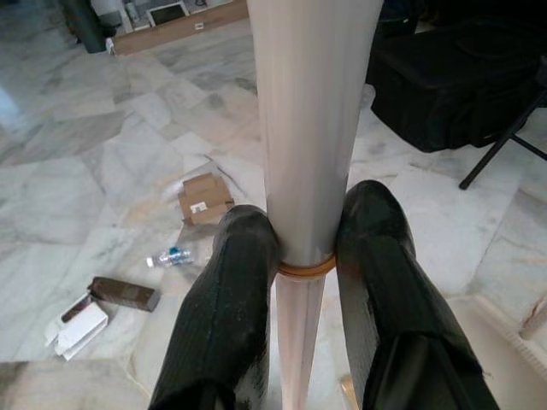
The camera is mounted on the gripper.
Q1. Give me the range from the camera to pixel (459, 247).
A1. 91.0 centimetres.

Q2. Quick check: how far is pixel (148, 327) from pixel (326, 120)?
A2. 92.8 centimetres.

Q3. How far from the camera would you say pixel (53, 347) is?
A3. 86.5 centimetres.

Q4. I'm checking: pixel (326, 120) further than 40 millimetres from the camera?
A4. Yes.

